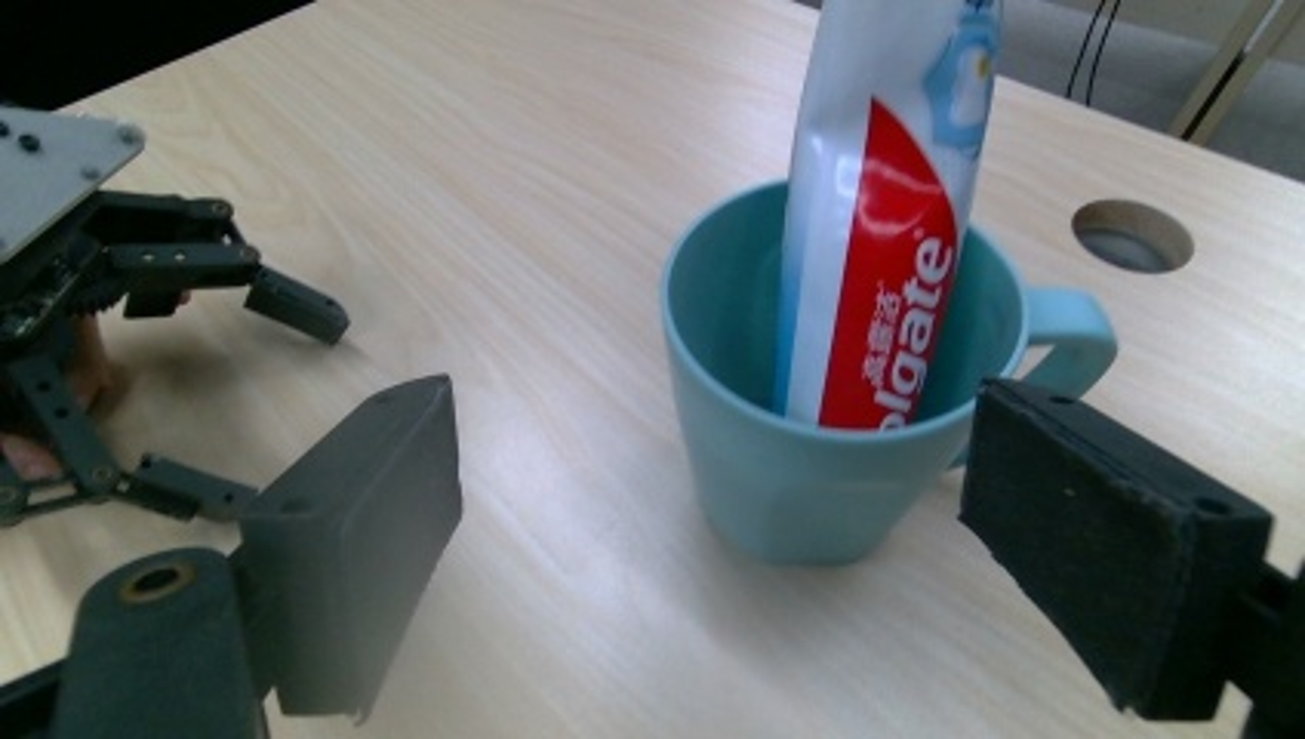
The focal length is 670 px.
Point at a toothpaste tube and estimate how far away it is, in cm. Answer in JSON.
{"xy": [900, 72], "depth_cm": 15.1}
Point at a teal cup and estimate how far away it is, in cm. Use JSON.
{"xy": [807, 488], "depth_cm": 15.9}
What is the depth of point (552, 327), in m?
0.296
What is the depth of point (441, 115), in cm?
40.6
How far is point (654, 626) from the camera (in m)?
0.216
